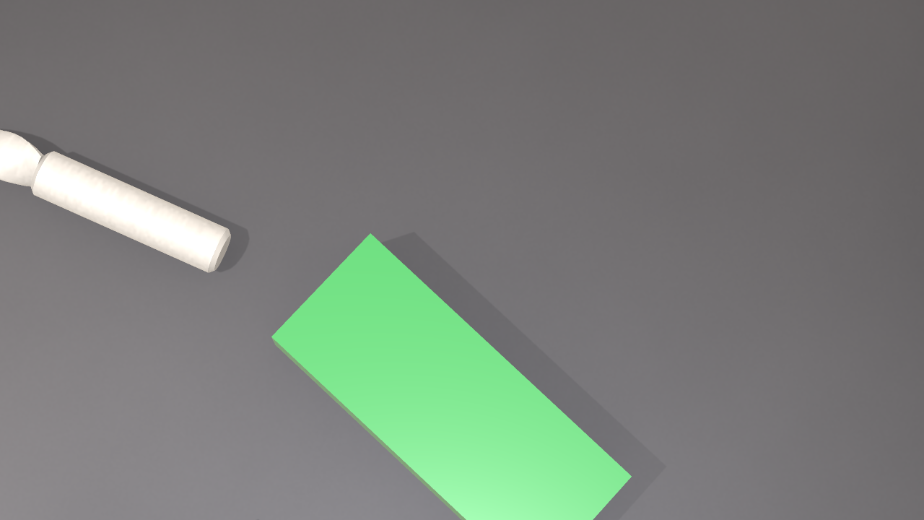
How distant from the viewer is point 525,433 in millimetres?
306

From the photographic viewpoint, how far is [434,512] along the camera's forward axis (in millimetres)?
318

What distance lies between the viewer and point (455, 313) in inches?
12.12

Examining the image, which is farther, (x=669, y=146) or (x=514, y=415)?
(x=669, y=146)

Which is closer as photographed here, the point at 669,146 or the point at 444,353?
the point at 444,353

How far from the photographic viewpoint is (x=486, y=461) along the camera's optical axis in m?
0.304

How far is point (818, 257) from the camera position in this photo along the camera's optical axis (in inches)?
12.99

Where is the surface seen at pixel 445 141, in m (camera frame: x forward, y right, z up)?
(0.329, -0.003, 0.023)

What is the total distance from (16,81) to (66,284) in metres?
0.041

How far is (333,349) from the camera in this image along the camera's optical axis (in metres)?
0.306

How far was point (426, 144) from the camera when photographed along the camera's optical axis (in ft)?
1.077

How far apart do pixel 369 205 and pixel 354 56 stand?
0.029 metres

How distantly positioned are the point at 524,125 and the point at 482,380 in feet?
0.178

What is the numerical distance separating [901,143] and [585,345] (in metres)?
0.075

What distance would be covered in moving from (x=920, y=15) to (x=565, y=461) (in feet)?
0.383

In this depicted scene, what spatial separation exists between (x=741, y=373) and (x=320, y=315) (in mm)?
82

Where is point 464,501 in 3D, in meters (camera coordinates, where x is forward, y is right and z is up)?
(0.303, 0.000, -0.043)

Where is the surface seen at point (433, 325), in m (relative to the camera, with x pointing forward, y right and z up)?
(0.307, -0.005, -0.012)

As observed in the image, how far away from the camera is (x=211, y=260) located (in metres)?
0.314

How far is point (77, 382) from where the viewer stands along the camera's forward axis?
0.318 m
